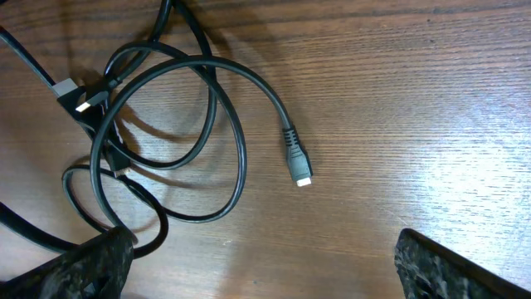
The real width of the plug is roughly 0.014 metres.
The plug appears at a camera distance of 0.181 metres.
